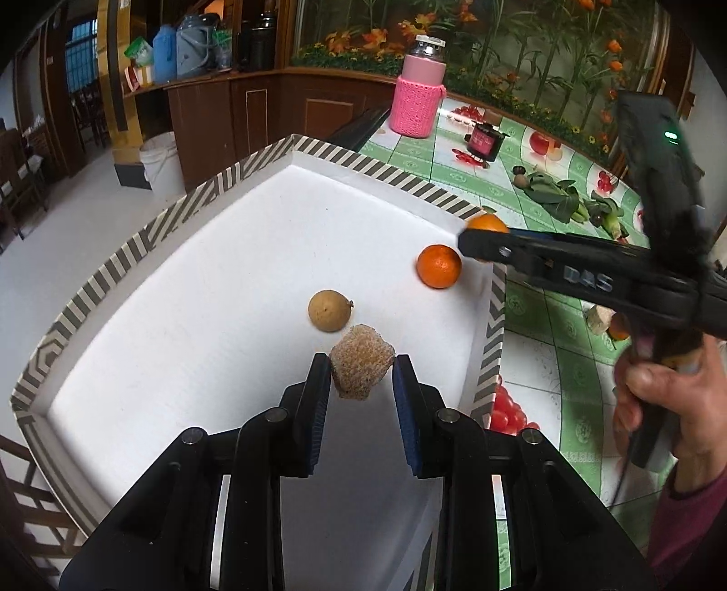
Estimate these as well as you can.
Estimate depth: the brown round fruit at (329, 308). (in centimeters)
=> about 15 cm
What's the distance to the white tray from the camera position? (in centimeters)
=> about 14 cm
